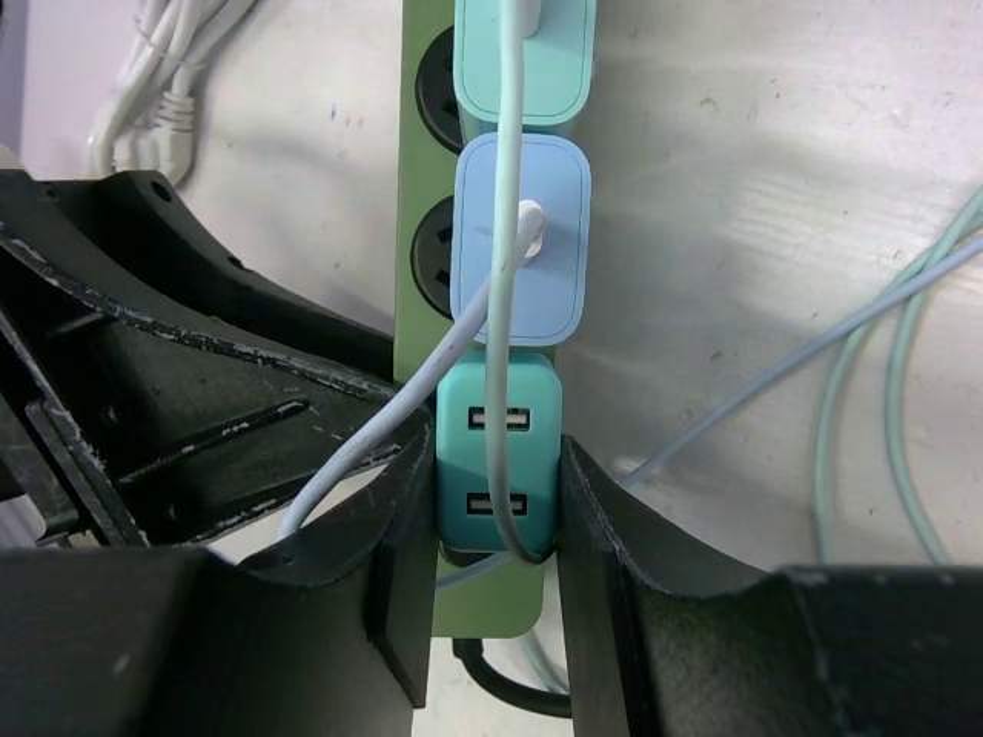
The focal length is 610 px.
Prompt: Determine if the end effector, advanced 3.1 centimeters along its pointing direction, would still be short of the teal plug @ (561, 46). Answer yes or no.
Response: Yes.

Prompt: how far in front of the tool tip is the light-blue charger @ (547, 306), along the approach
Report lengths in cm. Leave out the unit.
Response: 1.1

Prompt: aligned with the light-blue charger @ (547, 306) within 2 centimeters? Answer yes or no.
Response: No.

